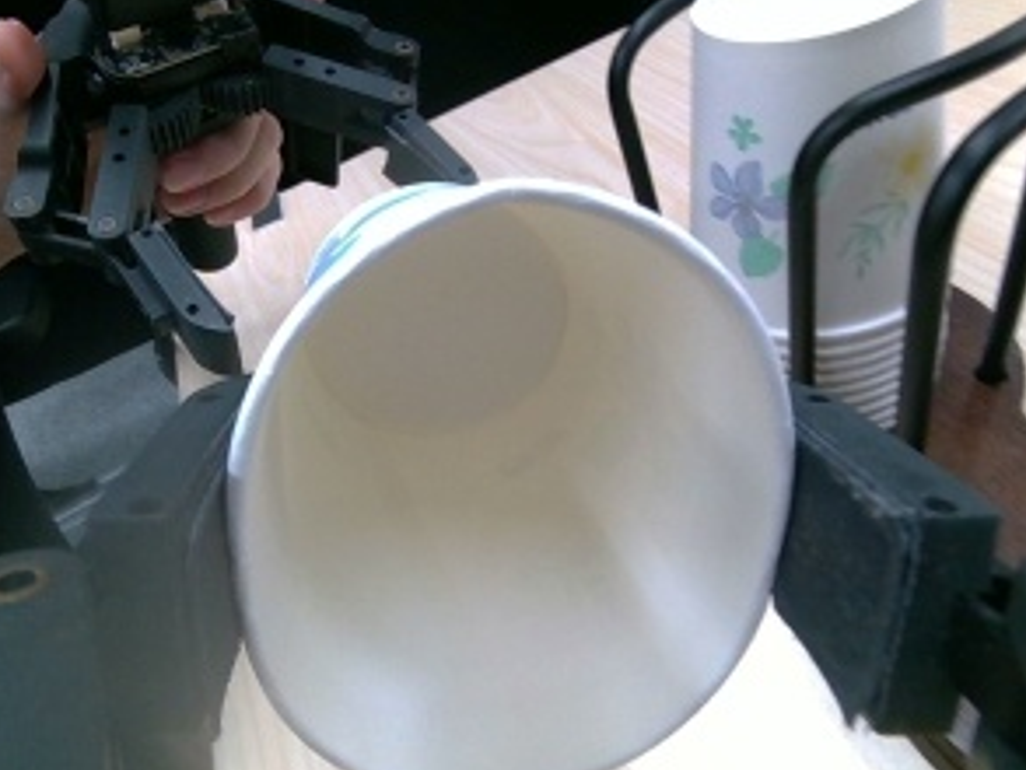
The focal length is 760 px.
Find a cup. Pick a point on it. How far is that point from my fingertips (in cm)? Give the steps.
Where the fingertips would meet: pixel (499, 421), depth ~ 11.2 cm
Cup: pixel (509, 491), depth ~ 13.1 cm
Ahead = object depth - fingertip depth = 13.1 - 11.2 = 1.9 cm
Right of the fingertips ~ 0.3 cm
Down from the fingertips ~ 1.3 cm
Total distance = sqrt(ahead**2 + right**2 + down**2) = sqrt(1.9**2 + 0.3**2 + 1.3**2) = 2.3 cm
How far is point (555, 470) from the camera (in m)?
0.130
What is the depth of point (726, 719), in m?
0.196
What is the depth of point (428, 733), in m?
0.087
